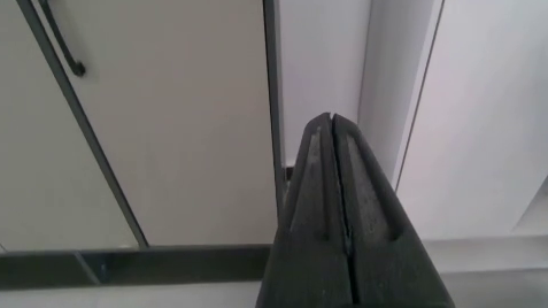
The distance between the lens and the point at (406, 118) is 18 inches.
Comparing the point at (275, 104) and the point at (133, 305), the more distant object is the point at (133, 305).
The z-distance from the camera to the point at (407, 121) is 18 inches.
